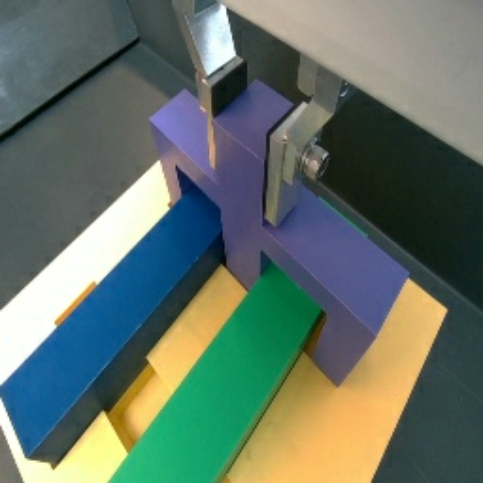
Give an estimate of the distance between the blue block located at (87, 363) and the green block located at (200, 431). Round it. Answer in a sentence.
Between the blue block located at (87, 363) and the green block located at (200, 431), the distance is 0.07m.

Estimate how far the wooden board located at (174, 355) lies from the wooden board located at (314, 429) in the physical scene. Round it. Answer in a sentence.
The real-world distance between the wooden board located at (314, 429) and the wooden board located at (174, 355) is approximately 0.09m.

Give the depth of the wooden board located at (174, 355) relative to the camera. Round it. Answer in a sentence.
From the lens, the wooden board located at (174, 355) is about 0.19m away.

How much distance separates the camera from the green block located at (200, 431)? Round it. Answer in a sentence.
The green block located at (200, 431) is at a depth of 0.14m.

